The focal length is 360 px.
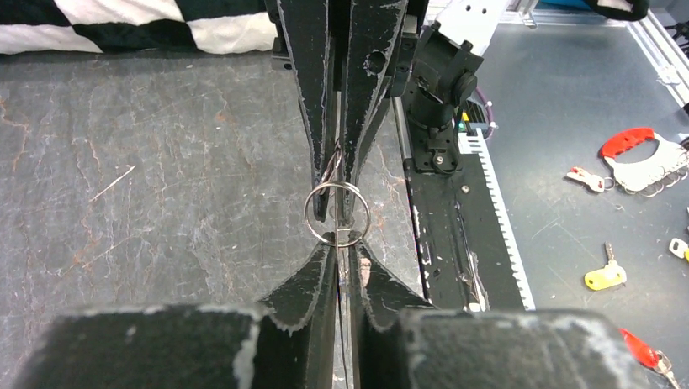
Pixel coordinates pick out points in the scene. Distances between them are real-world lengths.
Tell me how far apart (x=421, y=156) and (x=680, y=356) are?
37.8 cm

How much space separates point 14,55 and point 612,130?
3.156 feet

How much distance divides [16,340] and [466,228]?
20.40 inches

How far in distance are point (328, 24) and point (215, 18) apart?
0.460m

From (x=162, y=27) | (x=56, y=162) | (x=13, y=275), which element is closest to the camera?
(x=13, y=275)

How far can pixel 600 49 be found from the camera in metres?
0.686

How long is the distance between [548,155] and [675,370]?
0.299 m

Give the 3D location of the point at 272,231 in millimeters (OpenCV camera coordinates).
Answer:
(-90, 46, 455)

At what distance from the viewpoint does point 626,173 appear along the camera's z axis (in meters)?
0.531

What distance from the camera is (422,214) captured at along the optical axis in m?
0.481

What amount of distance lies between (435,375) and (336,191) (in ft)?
0.478

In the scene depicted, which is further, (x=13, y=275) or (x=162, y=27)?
(x=162, y=27)

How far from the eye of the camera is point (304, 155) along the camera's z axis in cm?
51.6

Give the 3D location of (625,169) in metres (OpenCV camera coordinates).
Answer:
(0.419, -0.038, 0.535)

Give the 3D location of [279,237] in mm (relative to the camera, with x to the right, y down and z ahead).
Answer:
(-80, 53, 451)

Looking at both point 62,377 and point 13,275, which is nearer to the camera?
point 62,377

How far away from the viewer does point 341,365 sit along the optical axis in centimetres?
38.5

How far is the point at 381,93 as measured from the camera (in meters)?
0.174

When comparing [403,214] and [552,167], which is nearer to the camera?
[403,214]

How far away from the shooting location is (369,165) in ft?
1.690

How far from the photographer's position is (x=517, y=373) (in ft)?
0.099

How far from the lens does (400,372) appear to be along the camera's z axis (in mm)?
34

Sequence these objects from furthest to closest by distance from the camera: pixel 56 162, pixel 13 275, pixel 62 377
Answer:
pixel 56 162 > pixel 13 275 > pixel 62 377
